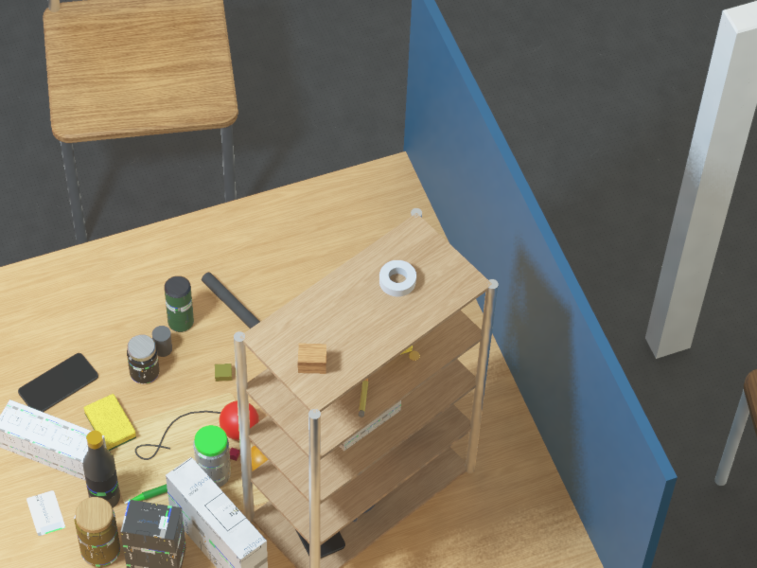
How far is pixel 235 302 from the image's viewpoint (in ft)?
14.391

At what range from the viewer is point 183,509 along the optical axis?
13.271 ft

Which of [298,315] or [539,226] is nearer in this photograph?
[298,315]

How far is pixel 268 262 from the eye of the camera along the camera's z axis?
4.473 m

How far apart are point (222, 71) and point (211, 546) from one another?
1.519 metres

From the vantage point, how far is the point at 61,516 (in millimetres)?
4135

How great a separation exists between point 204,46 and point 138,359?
48.10 inches

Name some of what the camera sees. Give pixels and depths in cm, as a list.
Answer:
- bottle [100, 470]: 402.3 cm
- phone [58, 382]: 429.1 cm

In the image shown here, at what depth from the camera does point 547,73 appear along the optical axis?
18.977ft

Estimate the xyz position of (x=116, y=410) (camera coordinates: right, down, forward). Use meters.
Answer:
(-0.514, 0.248, 4.239)

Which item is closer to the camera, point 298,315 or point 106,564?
point 298,315

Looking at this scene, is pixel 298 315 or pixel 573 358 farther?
pixel 573 358

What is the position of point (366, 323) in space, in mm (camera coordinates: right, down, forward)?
(-20, 66, 3624)

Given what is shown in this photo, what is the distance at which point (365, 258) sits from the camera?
12.129ft

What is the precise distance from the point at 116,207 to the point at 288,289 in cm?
118.8

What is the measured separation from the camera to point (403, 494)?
4.170m

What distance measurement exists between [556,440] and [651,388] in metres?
1.131

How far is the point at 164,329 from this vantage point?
430.7 cm
